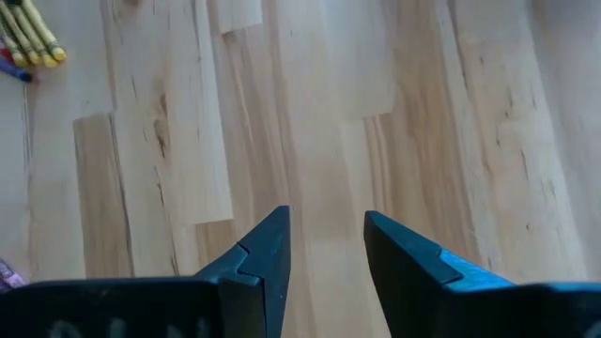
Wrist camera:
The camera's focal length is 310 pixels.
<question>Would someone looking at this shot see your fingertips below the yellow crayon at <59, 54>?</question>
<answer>yes</answer>
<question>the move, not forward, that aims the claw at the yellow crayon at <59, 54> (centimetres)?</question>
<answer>left: 22.2 cm, then up: 5.7 cm</answer>
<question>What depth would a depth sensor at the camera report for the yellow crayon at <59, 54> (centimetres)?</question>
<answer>25.7 cm</answer>
